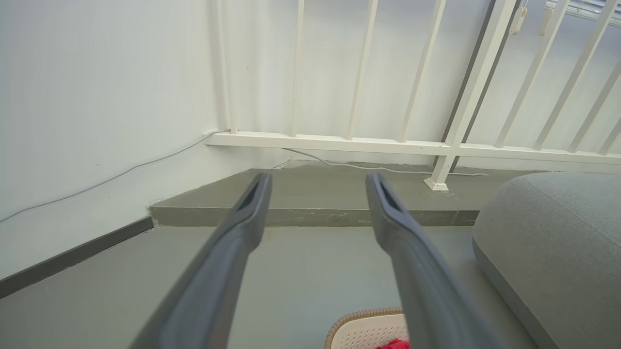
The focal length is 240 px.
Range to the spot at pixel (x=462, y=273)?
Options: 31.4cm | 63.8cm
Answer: 63.8cm
